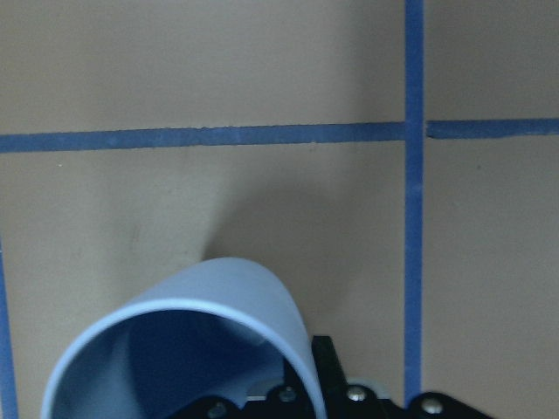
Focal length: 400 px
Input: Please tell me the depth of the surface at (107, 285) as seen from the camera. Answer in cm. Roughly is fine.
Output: 23 cm.
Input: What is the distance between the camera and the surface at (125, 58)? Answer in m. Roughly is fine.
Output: 0.22 m.
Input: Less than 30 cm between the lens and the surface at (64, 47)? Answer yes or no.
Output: Yes.
